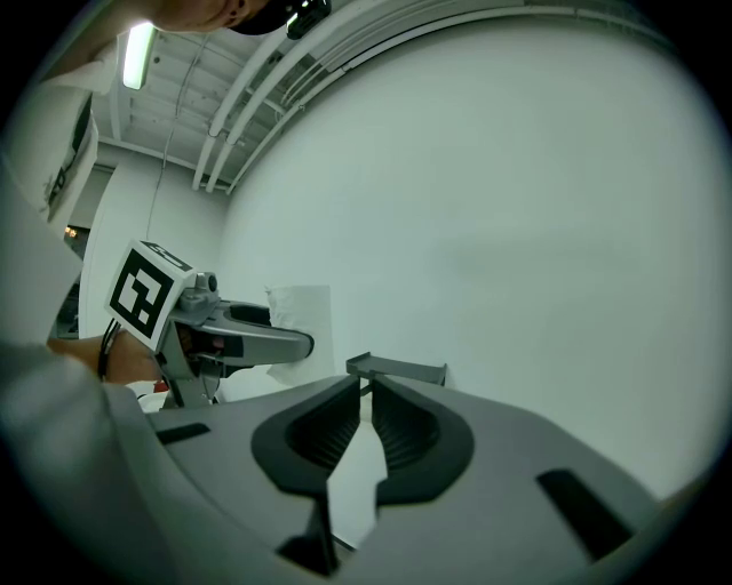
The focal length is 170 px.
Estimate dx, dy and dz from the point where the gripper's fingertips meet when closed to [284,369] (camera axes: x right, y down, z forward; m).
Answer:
(-0.074, 0.026, 0.045)

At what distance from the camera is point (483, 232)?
0.272 m

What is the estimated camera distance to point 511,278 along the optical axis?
24.0 cm

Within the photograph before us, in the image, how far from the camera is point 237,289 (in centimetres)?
94.8

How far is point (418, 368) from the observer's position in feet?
0.944

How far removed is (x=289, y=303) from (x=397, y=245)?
0.904 ft

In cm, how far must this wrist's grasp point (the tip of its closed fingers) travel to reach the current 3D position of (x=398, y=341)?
25.2

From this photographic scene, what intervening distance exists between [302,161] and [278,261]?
0.487m

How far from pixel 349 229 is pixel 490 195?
0.337 m

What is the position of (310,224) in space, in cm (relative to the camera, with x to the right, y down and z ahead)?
(-19.0, -22.1, 55.4)

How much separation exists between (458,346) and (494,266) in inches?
6.08

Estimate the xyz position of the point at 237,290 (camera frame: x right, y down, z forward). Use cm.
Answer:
(-81.4, 0.9, 94.5)

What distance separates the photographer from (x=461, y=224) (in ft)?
0.968

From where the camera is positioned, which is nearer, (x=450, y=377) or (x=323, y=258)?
(x=450, y=377)

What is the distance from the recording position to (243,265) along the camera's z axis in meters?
0.923

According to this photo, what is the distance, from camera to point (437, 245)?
1.044 feet

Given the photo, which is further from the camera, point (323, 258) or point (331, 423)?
point (323, 258)

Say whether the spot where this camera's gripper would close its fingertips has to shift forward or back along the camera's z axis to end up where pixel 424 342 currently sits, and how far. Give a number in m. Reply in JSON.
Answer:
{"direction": "forward", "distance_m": 0.206}

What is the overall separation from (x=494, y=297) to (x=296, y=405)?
31.4 cm

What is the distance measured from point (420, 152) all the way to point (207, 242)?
7.351 feet

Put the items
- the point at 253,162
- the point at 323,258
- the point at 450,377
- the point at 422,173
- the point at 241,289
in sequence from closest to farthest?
the point at 450,377, the point at 422,173, the point at 323,258, the point at 241,289, the point at 253,162

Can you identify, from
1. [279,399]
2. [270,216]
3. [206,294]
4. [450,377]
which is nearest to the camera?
[279,399]

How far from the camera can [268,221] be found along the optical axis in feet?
2.555

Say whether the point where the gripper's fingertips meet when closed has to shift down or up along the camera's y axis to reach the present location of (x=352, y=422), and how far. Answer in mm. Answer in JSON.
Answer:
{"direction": "down", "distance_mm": 30}

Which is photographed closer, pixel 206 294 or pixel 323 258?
pixel 206 294

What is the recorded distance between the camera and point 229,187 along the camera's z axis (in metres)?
1.499

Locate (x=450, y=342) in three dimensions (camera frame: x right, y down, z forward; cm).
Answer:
(15.1, 9.5, 28.7)
